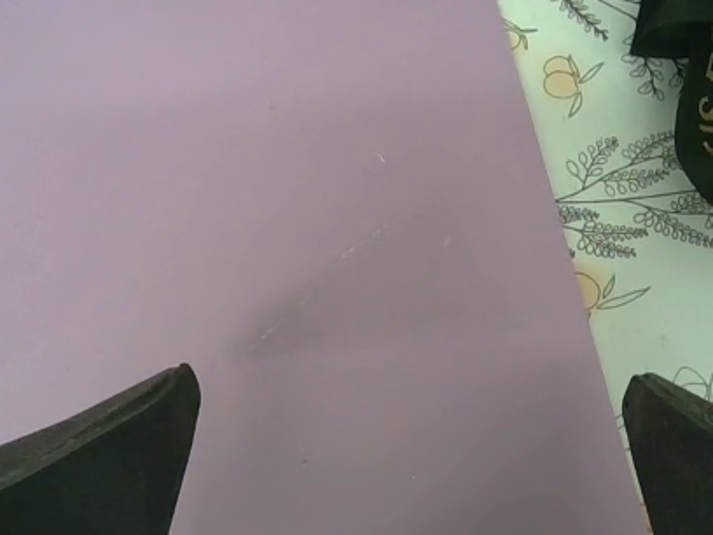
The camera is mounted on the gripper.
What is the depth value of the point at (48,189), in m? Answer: 0.196 meters
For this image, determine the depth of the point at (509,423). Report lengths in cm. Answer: 16.4 centimeters
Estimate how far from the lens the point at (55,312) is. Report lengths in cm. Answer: 18.5 centimeters
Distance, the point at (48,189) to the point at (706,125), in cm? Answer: 17.6 centimeters
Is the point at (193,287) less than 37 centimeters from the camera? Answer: Yes
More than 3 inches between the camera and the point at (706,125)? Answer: Yes
